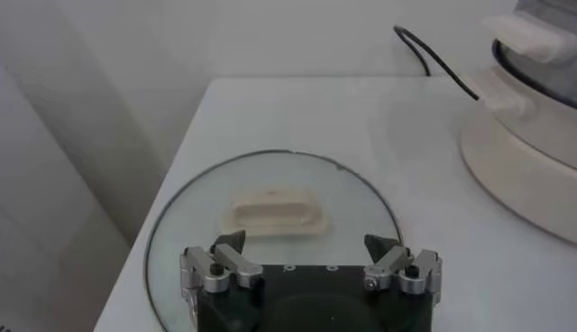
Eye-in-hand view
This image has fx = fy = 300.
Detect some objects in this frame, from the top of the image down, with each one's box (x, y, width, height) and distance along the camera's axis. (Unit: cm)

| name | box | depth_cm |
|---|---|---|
| black power cord | [393, 25, 86, 75] | 54.9 |
| black power cord | [492, 40, 85, 68] | 34.0 |
| glass pot lid | [144, 151, 256, 181] | 30.3 |

